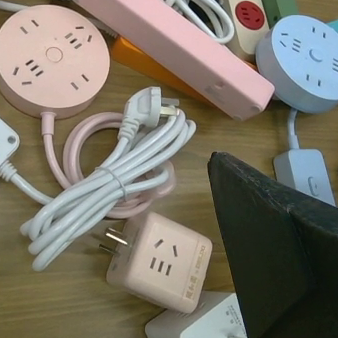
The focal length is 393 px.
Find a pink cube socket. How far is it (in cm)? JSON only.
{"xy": [160, 261], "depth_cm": 27.7}
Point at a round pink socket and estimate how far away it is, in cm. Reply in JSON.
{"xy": [54, 61], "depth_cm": 33.5}
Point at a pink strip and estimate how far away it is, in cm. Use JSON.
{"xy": [165, 36], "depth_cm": 32.8}
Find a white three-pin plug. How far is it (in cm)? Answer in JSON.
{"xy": [152, 107], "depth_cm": 31.8}
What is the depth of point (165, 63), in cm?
35.6
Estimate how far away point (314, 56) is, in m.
0.379
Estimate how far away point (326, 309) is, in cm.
7.0
